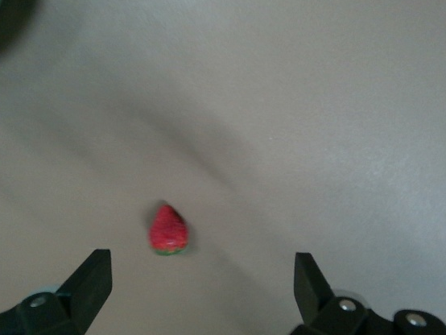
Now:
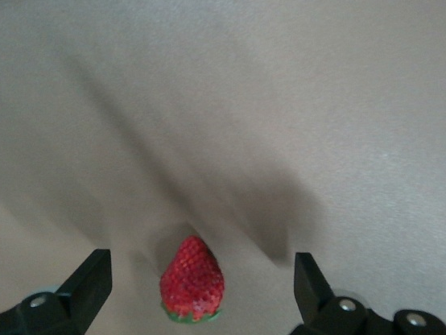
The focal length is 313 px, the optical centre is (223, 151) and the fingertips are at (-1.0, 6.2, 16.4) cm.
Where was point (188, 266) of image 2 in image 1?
[162, 221]
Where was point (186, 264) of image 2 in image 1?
[161, 220]
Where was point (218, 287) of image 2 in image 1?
[183, 231]
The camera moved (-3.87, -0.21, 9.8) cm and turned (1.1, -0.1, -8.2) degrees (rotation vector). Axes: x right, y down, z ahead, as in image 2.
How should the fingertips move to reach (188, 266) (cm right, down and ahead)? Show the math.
Match in image 1: (162, 221)
Lens distortion: small
Without the rotation = (162, 221) rotated by (-1.1, 0.1, 8.2) degrees = (152, 218)
Parallax in y = 218 - 266 = -48 px
Pixels from centre = 218 - 151 = 67 px
Depth = (focal length * move down - pixels from centre * move ahead) / parallax = (313 * (-0.21) - 67 * 9.8) / (-48) = (-65.73 - 656.6) / (-48) = -722.33 / (-48) = 15.0 cm
Right of the camera = (x - centre x) * depth / focal length = (188 - 223) * 15.0 / 313 = -1.7 cm
Down from the camera = (y - centre y) * depth / focal length = (266 - 151) * 15.0 / 313 = 5.5 cm
Offset = (right, down, depth) - fingertips = (-1.7, 5.5, 15.0) - (-1.0, 6.2, 16.4) = (-0.7, -0.7, -1.4) cm
Is that point where the fingertips would close? yes
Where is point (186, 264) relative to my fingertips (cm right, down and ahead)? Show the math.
Match in image 1: (161, 220)
Lens distortion: small
Without the rotation = (161, 220) rotated by (-1.1, 0.1, 8.2) degrees = (152, 217)
Parallax in y = 217 - 264 = -47 px
Pixels from centre = 217 - 151 = 66 px
Depth = (focal length * move down - pixels from centre * move ahead) / parallax = (313 * (-0.21) - 66 * 9.8) / (-47) = (-65.73 - 646.8) / (-47) = -712.53 / (-47) = 15.2 cm
Right of the camera = (x - centre x) * depth / focal length = (186 - 223) * 15.2 / 313 = -1.8 cm
Down from the camera = (y - centre y) * depth / focal length = (264 - 151) * 15.2 / 313 = 5.5 cm
Offset = (right, down, depth) - fingertips = (-1.8, 5.5, 15.2) - (-1.0, 6.2, 16.4) = (-0.8, -0.7, -1.2) cm
Is that point where the fingertips would close? yes
